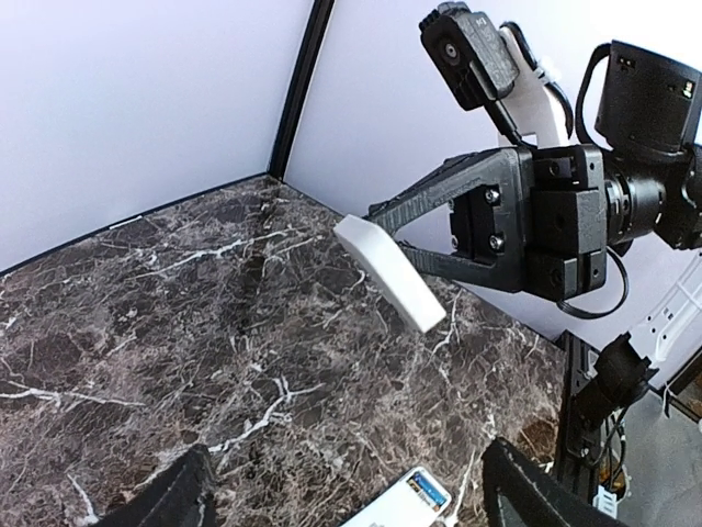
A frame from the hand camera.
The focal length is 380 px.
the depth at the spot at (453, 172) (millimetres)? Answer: Estimated at 154 mm.
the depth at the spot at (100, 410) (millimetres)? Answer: Estimated at 293 mm.
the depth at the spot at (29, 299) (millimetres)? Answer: Estimated at 350 mm.
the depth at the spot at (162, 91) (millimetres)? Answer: Estimated at 489 mm.
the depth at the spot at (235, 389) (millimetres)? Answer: Estimated at 370 mm.
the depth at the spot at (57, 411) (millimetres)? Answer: Estimated at 271 mm.
